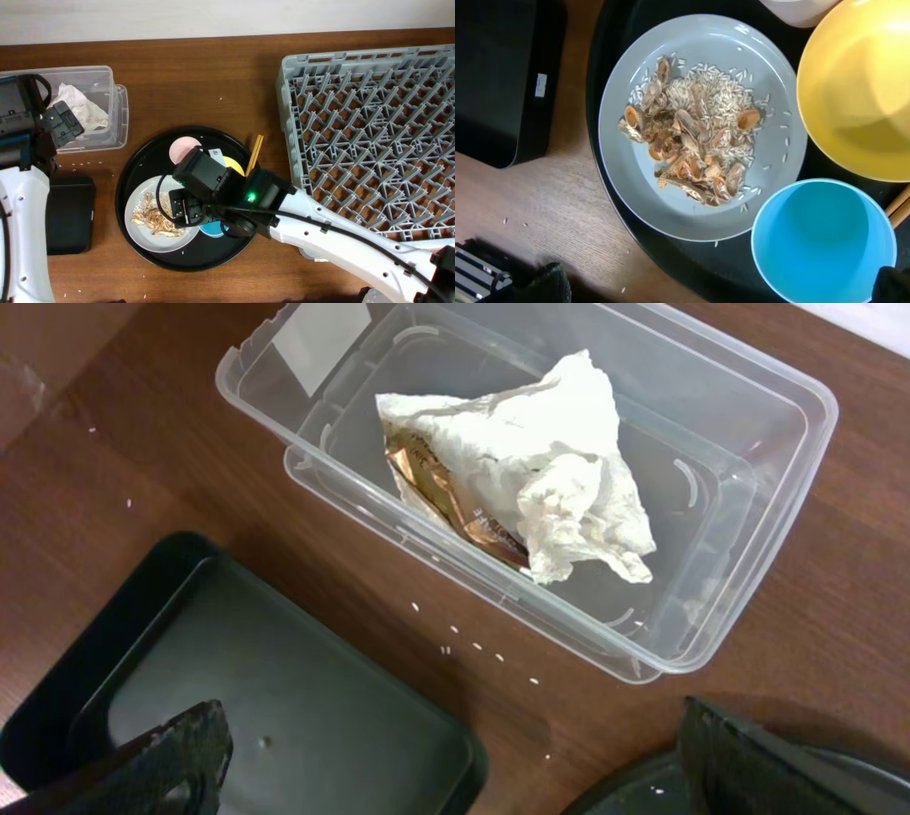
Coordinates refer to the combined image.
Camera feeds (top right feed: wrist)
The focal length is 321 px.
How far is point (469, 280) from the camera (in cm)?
38.6
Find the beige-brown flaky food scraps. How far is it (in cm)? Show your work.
Location: (688, 145)
Edge pixels: (667, 183), (717, 68)
Size in the image = √((717 − 667)² + (183 − 68)²) = 125 px
Physical size ≈ 10.7 cm
Depth = focal length × physical size / size in the image = 321 × 10.7 / 125 = 27.5 cm
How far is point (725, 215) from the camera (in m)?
0.279
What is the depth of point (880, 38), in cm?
22.6
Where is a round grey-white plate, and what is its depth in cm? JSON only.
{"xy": [616, 150], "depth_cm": 30.1}
